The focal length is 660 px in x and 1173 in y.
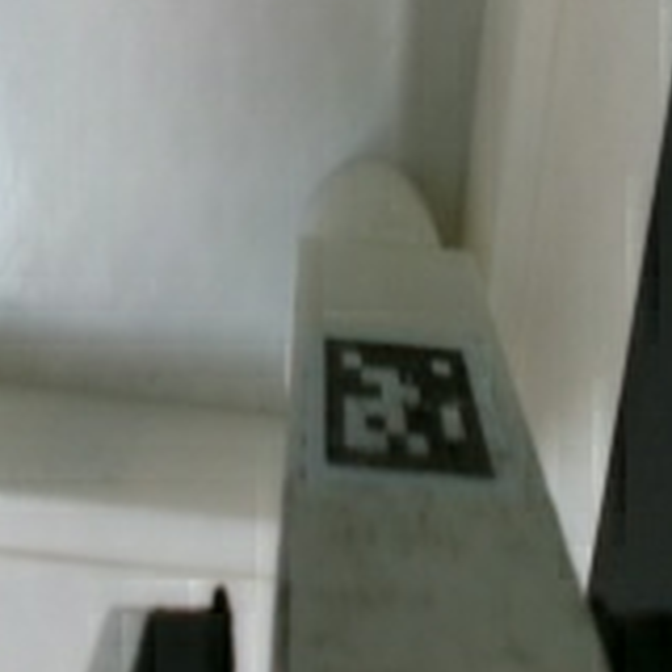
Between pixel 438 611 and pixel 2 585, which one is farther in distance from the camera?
pixel 2 585

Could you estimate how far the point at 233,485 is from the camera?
13.6 cm

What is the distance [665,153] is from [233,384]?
98mm

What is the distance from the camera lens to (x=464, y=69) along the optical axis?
132mm

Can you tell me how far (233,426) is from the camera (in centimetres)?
14.6

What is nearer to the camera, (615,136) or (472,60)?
(615,136)

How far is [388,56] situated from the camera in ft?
0.431

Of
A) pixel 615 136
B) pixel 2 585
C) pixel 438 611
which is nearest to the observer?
pixel 438 611

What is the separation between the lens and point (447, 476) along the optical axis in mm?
78

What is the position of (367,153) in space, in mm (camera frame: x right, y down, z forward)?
(7, -21, 136)

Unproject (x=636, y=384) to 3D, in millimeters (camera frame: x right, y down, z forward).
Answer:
(70, 6, 153)

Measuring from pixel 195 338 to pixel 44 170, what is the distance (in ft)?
0.113

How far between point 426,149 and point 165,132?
53 mm

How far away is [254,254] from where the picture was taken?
139 mm

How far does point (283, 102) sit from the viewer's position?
0.434 feet

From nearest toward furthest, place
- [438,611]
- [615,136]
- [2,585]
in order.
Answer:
[438,611] < [615,136] < [2,585]

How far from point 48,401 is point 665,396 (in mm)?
139

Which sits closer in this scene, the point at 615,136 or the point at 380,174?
the point at 615,136

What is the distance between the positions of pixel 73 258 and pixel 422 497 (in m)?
0.091

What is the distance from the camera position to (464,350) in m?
0.097

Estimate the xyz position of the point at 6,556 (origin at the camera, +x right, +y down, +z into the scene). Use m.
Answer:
(-0.063, 0.024, 0.131)

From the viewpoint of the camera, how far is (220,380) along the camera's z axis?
146 mm

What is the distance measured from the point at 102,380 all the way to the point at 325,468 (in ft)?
0.272
